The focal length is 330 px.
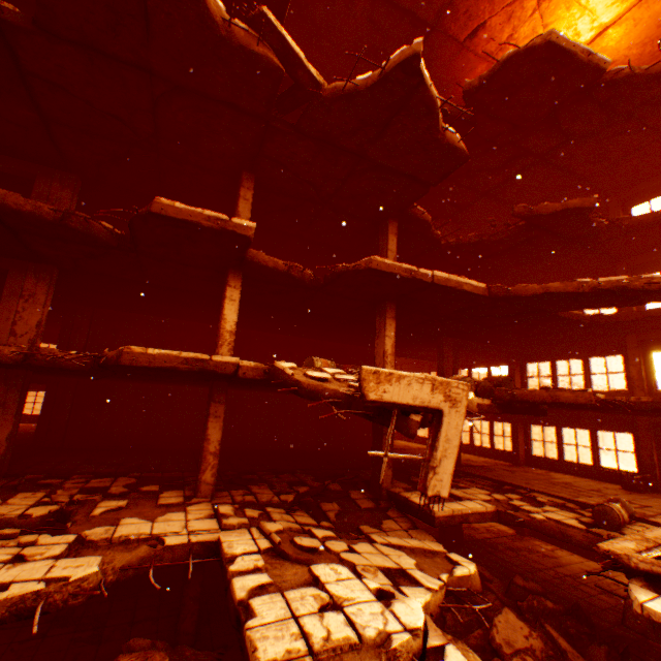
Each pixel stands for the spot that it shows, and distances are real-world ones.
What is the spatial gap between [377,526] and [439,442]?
183 inches

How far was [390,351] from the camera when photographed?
10578mm

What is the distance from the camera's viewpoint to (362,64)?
12.3 meters

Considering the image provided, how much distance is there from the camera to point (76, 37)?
627cm

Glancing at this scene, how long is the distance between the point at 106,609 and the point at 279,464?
5748mm

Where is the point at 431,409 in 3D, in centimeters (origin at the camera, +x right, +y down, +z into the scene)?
(147, 115, 481)

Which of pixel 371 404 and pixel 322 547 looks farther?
pixel 322 547

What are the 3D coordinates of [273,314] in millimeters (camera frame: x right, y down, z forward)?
(-2317, -647, 13359)

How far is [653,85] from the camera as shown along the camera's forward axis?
29.0ft

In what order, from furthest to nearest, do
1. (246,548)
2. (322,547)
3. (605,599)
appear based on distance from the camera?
(605,599)
(322,547)
(246,548)

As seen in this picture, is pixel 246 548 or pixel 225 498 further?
pixel 225 498

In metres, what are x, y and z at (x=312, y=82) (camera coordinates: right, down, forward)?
(-0.40, -5.43, 7.23)

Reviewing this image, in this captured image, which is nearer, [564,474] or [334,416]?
[564,474]

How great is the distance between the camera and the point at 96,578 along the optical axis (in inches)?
177

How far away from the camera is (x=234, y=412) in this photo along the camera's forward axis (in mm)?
15656

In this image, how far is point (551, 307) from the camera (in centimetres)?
1012

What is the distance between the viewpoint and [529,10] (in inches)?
409

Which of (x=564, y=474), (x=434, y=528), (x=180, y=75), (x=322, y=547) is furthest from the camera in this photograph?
(x=434, y=528)

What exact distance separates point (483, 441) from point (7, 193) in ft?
225

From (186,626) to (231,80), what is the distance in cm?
1167

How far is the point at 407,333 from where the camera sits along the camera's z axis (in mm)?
15086

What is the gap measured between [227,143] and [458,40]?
9.07 m

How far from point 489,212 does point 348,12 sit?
9757mm
